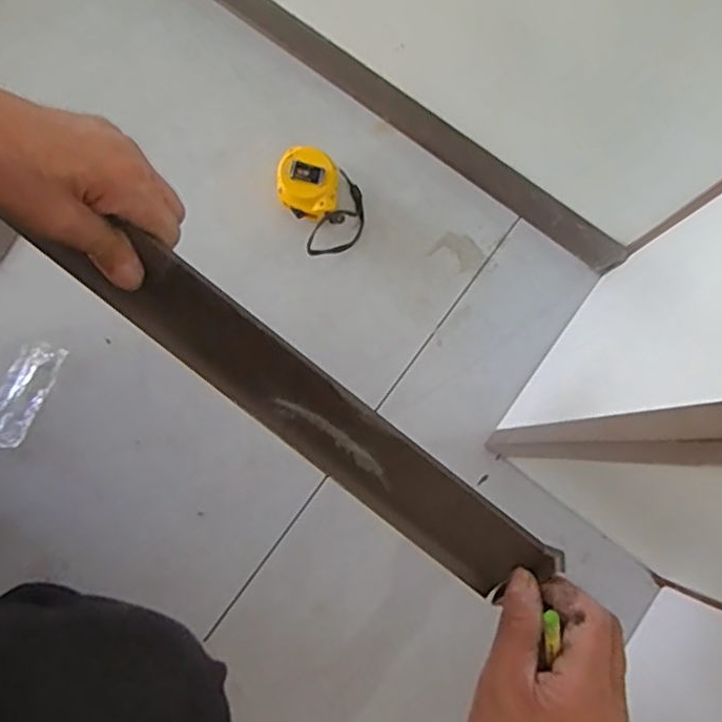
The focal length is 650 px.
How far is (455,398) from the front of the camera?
25.13 inches

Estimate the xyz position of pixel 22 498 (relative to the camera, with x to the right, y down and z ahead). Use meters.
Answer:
(-0.313, 0.127, 0.609)

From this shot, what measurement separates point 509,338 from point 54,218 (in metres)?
0.44

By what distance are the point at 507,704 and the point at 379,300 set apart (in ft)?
1.31

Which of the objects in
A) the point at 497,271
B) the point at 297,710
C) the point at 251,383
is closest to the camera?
the point at 251,383

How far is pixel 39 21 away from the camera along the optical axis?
702 mm

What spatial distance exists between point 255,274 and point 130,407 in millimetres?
176

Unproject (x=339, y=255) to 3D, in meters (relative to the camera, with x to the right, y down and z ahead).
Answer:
(-0.021, -0.107, 0.649)

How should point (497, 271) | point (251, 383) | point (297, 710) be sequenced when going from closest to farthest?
point (251, 383) → point (297, 710) → point (497, 271)

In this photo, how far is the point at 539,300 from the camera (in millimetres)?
648

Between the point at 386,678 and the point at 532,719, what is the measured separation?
30.4cm

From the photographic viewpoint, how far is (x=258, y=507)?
0.62 metres

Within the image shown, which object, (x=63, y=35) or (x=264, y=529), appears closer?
(x=264, y=529)

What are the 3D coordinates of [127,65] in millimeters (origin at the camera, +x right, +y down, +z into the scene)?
(-252, -319, 689)

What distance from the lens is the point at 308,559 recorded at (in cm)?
60.7

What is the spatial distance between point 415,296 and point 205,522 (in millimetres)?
298

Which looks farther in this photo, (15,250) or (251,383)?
(15,250)

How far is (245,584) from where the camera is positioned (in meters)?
0.61

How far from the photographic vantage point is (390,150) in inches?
26.56

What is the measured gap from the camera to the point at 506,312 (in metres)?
0.65

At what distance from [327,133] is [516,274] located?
0.25 m

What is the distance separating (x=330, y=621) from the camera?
592 mm
